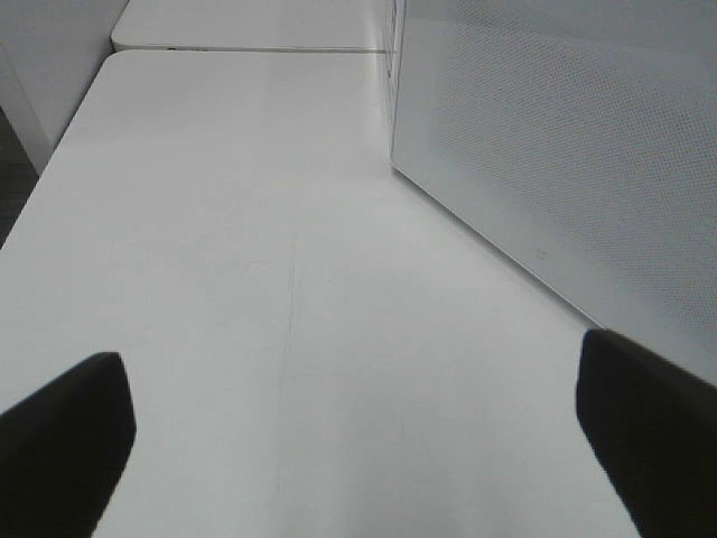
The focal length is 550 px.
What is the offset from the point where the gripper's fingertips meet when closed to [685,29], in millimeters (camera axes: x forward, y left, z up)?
(161, -166, 140)

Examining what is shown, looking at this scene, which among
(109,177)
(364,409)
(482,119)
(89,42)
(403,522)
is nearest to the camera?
(403,522)

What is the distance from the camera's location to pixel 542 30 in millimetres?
346

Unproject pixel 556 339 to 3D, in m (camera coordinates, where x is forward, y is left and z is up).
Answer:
(0.432, -0.155, -0.073)

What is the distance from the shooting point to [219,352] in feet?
1.369

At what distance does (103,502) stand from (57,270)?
0.411 meters

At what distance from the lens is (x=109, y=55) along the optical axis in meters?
0.722

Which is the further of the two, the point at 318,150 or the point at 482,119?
the point at 318,150

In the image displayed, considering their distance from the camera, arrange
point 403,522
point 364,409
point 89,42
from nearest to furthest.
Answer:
point 403,522 < point 364,409 < point 89,42

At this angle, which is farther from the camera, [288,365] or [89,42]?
[89,42]

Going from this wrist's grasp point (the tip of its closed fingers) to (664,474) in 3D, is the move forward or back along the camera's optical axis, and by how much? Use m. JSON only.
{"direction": "back", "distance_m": 0.028}

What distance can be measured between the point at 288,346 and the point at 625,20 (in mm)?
305

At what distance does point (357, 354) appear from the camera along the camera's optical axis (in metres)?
0.418

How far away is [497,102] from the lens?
402mm

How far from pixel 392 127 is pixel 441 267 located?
0.466ft

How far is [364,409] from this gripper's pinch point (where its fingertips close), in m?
0.281

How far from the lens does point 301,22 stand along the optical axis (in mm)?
768

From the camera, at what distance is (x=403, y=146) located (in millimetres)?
520

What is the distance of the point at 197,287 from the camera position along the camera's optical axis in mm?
458

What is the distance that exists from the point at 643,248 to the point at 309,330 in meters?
0.242

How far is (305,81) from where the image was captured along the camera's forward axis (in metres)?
0.669

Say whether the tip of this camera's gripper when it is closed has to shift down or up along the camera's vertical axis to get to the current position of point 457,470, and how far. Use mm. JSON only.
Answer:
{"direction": "down", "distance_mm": 115}

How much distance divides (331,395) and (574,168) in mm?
230

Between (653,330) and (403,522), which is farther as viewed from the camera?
(653,330)

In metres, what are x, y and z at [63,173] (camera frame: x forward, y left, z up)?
(0.550, 0.289, 0.070)

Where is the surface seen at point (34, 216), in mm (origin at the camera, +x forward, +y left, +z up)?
(509, 294, 25)

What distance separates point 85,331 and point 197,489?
15.8cm
